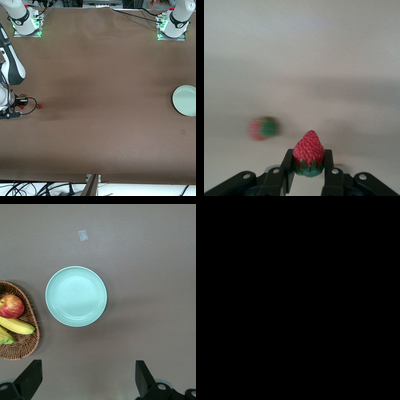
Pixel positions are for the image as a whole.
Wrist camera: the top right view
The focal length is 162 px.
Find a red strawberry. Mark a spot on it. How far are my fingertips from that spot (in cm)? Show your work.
Where the fingertips would meet: pixel (310, 159), depth ≈ 16.4 cm
Red strawberry: pixel (309, 153), depth ≈ 14.0 cm
Forward = object depth - fingertip depth = 14.0 - 16.4 = -2.4 cm
Right of the fingertips ≈ 0.0 cm
Down from the fingertips ≈ -1.4 cm
Total distance = sqrt(forward^2 + right^2 + down^2) = sqrt((-2.4)^2 + 0.0^2 + (-1.4)^2) = 2.8 cm
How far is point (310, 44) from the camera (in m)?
0.200
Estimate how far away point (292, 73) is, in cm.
21.1
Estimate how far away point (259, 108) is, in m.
0.226
